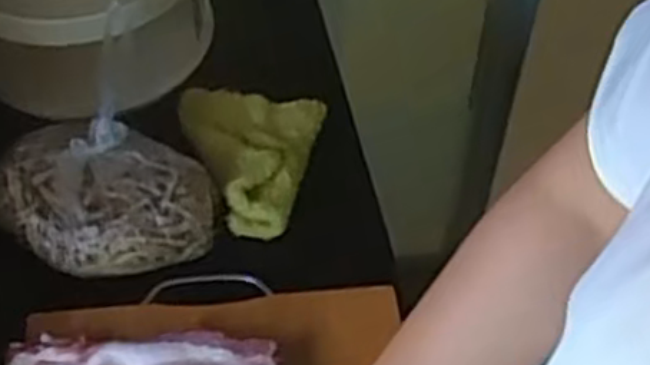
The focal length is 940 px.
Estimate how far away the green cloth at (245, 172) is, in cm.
84.2
